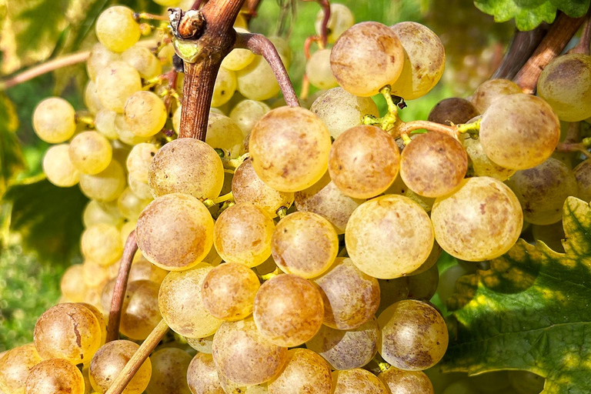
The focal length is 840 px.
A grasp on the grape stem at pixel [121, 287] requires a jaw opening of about 0.3 centimetres.
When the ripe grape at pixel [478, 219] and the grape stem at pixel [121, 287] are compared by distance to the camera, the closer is the ripe grape.
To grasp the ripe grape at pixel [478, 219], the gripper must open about 1.6 centimetres.
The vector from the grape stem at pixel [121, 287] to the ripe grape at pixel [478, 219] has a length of 8.2 centimetres.
